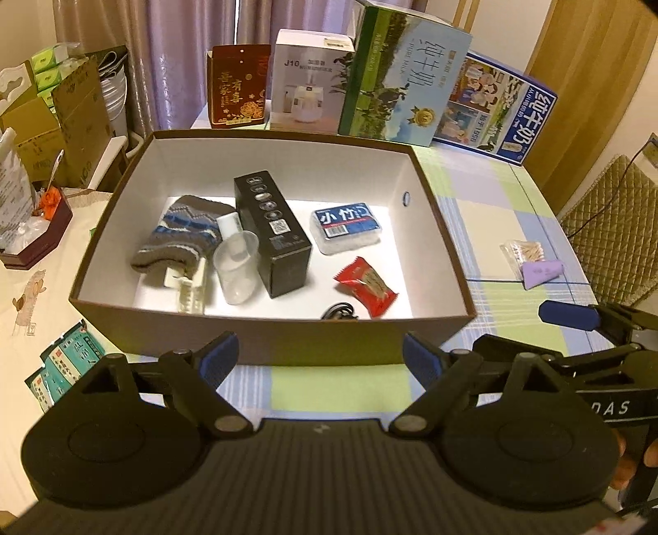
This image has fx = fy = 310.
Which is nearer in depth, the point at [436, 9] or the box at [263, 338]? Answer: The box at [263, 338]
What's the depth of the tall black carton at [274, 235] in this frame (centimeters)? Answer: 29.8 centimeters
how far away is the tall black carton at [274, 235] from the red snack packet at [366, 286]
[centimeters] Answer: 12.0 centimeters
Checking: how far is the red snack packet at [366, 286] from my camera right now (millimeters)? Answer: 342 millimeters
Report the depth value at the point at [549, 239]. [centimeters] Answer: 49.7 centimeters
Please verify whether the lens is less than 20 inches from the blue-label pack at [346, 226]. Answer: Yes
